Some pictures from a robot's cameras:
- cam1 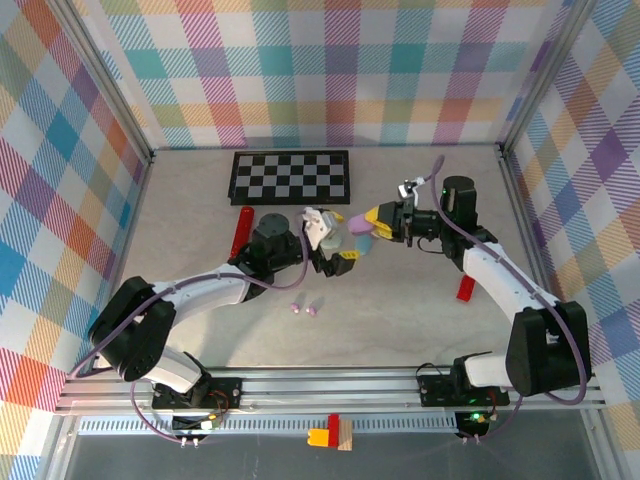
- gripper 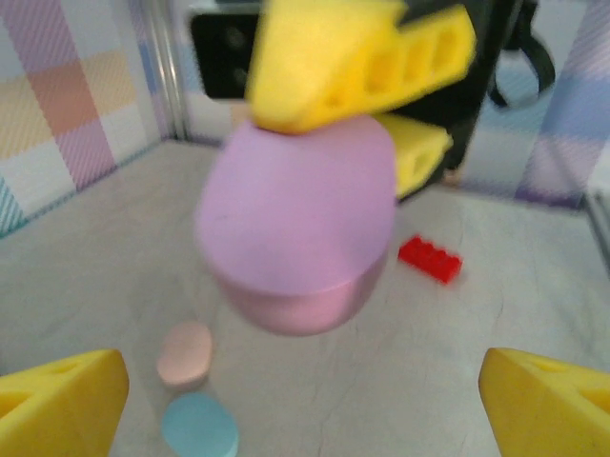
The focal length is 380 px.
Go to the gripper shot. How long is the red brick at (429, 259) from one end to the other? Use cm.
6.7 cm
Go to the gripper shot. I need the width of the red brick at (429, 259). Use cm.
3.5 cm
